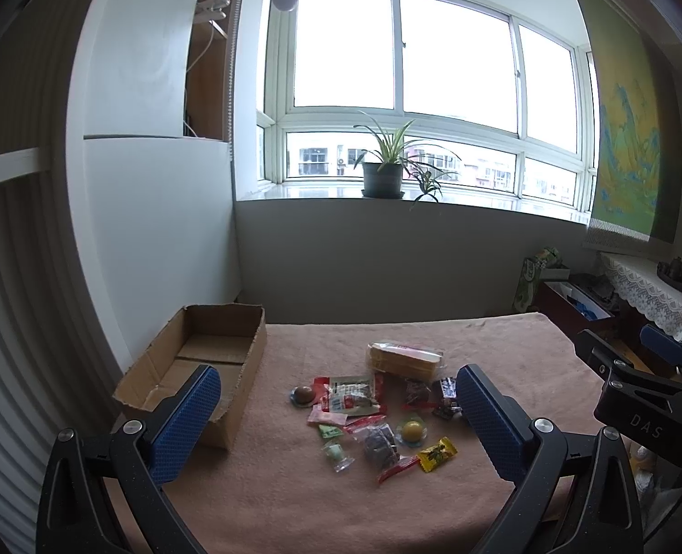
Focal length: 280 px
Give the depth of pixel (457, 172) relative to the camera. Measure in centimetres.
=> About 155.1 centimetres.
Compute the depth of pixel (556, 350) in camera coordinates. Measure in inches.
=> 16.9 inches or so.
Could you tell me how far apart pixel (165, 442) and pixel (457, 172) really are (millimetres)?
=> Straight line: 1818 millimetres.
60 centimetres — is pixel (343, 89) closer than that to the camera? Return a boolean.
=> False
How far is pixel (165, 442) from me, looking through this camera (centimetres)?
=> That's 6.3 centimetres.
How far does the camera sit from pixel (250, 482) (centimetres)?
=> Pixel (250, 482) sits about 23.4 centimetres away.
